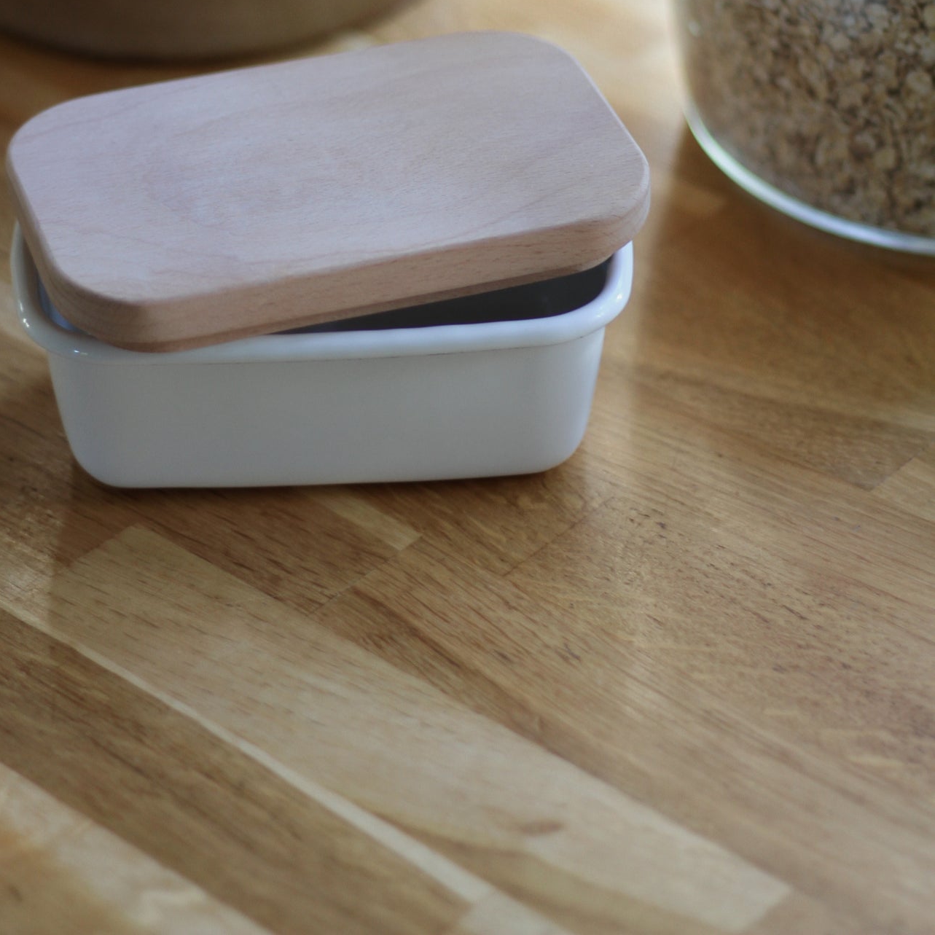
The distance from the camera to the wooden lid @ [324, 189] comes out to 70.1 centimetres.
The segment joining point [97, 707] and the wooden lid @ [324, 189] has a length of 14.3 centimetres.
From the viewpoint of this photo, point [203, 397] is 70.2 centimetres away.
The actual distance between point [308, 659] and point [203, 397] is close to 7.2 centimetres.
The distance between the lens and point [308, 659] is 68.9 centimetres.
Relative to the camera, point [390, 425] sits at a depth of 71.7 centimetres.
